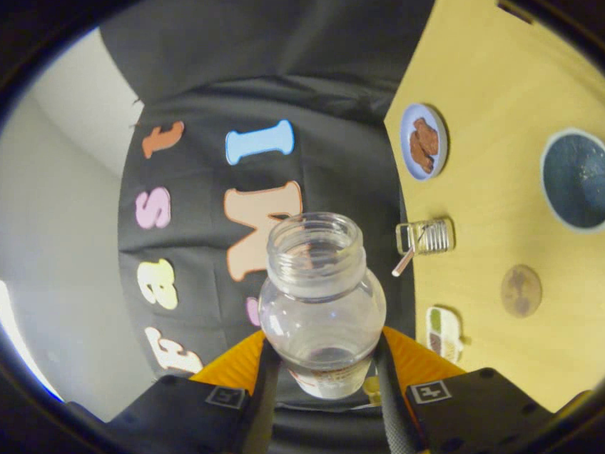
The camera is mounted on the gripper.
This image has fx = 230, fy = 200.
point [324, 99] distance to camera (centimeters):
85
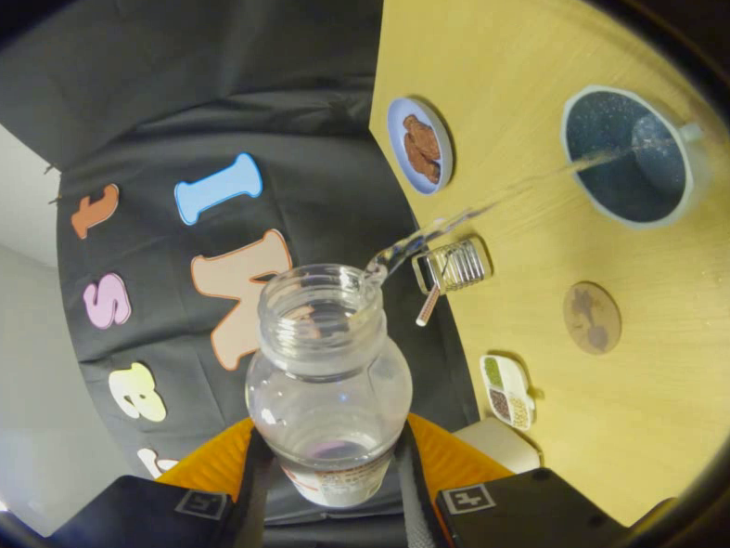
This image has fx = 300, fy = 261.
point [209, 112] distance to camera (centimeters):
80
